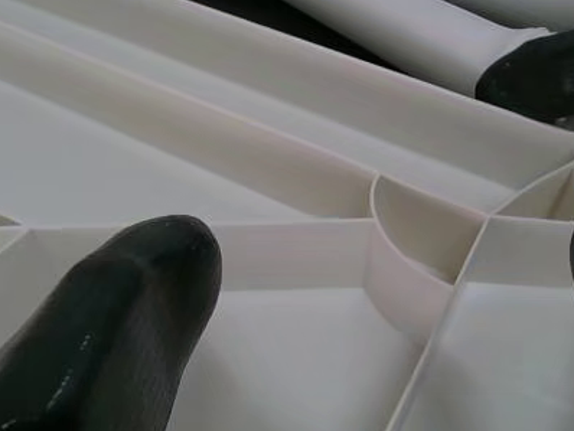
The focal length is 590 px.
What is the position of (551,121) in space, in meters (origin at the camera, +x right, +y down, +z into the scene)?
(0.092, -0.032, 0.194)

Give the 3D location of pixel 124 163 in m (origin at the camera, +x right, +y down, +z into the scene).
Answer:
(-0.057, -0.018, 0.212)

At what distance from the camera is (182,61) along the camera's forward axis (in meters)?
0.245

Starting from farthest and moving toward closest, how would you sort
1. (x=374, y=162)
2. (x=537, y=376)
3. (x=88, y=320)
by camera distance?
(x=374, y=162) > (x=537, y=376) > (x=88, y=320)

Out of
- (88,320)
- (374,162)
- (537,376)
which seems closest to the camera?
(88,320)

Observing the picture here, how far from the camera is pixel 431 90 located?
0.669 feet

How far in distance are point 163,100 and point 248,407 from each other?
12.2 cm

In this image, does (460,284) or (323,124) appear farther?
(323,124)

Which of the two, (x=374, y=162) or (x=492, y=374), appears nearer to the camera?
(x=492, y=374)

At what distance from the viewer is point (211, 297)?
102 millimetres

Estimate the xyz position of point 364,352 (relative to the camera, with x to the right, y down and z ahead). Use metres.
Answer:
(0.021, 0.037, 0.157)

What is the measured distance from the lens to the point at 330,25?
0.956 feet

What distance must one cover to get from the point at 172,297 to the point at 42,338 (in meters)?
0.024

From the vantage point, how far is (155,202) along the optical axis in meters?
0.197

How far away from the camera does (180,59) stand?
0.246 meters

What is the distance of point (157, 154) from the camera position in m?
0.215

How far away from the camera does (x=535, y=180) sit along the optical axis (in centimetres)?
18.2

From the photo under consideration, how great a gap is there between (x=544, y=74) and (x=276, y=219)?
10.3cm

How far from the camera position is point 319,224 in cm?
16.8

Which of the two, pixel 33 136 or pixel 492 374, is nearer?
pixel 492 374

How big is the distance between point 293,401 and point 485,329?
0.055 meters
